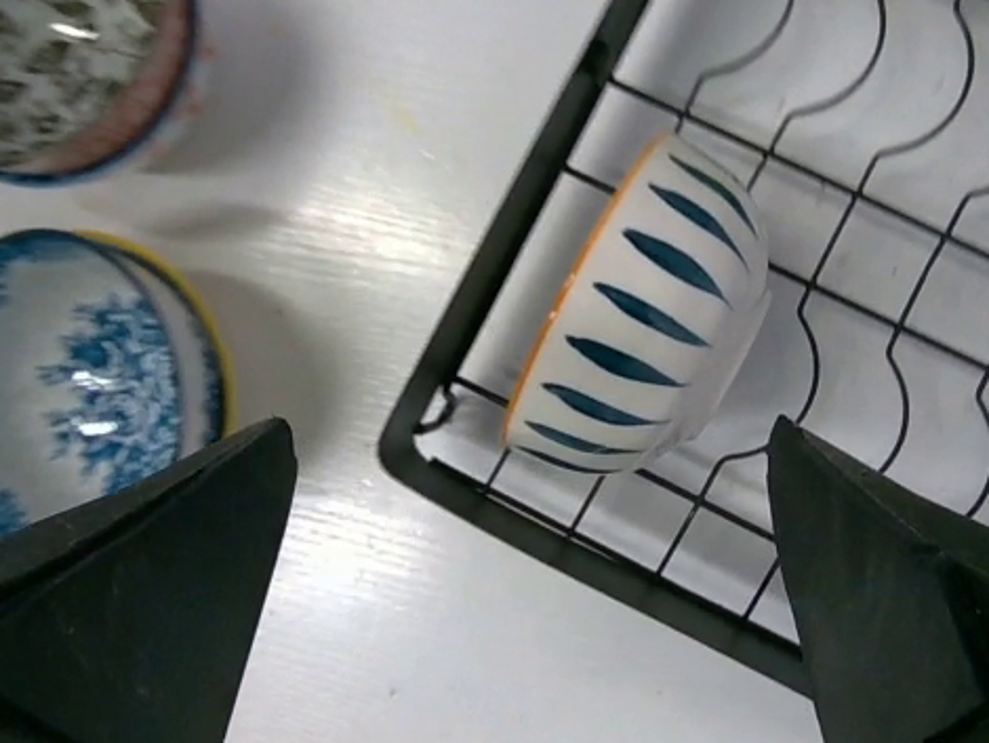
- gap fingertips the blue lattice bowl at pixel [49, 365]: 26.3cm.
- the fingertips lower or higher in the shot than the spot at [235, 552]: Higher.
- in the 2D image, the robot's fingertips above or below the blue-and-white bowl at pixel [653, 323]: Below.
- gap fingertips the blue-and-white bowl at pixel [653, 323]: 7.5cm.
